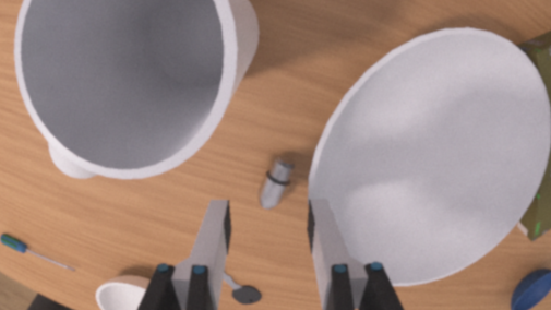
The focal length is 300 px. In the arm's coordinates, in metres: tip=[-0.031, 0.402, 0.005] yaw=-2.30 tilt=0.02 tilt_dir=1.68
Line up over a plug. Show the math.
Plug: pixel (275, 182)
Spot straight below the gripper: (269, 187)
Offset right in the image ≈ 0.004 m
Offset up in the image ≈ 0.004 m
Image right, in the arm's axes = (cos(yaw), sin(yaw)) = (cos(-2.30), sin(-2.30)) = (-0.666, -0.746)
Image up, in the arm's axes = (-sin(yaw), cos(yaw)) = (0.746, -0.666)
Move = offset right × image right + offset up × image up = 0.004 × (-0.666, -0.746) + 0.004 × (0.746, -0.666) = (0.000, -0.006) m
Target = tip + move = (-0.031, 0.402) + (0.000, -0.006) = (-0.031, 0.396) m
Length of the move = √(0.000² + (-0.006)²) = 0.006 m
Lined up already (within 0.02 m)? 0.006 < 0.02, so yes
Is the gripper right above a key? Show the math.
Key: pixel (242, 291)
Spot straight below the gripper: (269, 187)
Offset right in the image ≈ -0.025 m
Offset up in the image ≈ -0.123 m
Image right, in the arm's axes = (cos(yaw), sin(yaw)) = (cos(-2.30), sin(-2.30)) = (-0.666, -0.746)
Image up, in the arm's axes = (-sin(yaw), cos(yaw)) = (0.746, -0.666)
Move = offset right × image right + offset up × image up = -0.025 × (-0.666, -0.746) + (-0.123) × (0.746, -0.666) = (-0.075, 0.101) m
Target = tip + move = (-0.031, 0.402) + (-0.075, 0.101) = (-0.106, 0.503) m
Length of the move = √((-0.075)² + 0.101²) = 0.126 m
Lined up (within 0.02 m)? 0.126 ≥ 0.02, so no
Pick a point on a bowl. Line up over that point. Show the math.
Bowl: pixel (434, 153)
Spot straight below the gripper: (269, 187)
Offset right in the image ≈ 0.120 m
Offset up in the image ≈ 0.019 m
Image right, in the arm's axes = (cos(yaw), sin(yaw)) = (cos(-2.30), sin(-2.30)) = (-0.666, -0.746)
Image up, in the arm's axes = (-sin(yaw), cos(yaw)) = (0.746, -0.666)
Move = offset right × image right + offset up × image up = 0.120 × (-0.666, -0.746) + 0.019 × (0.746, -0.666) = (-0.066, -0.102) m
Target = tip + move = (-0.031, 0.402) + (-0.066, -0.102) = (-0.097, 0.300) m
Length of the move = √((-0.066)² + (-0.102)²) = 0.121 m
Lined up already (within 0.02 m)? 0.121 ≥ 0.02, so no
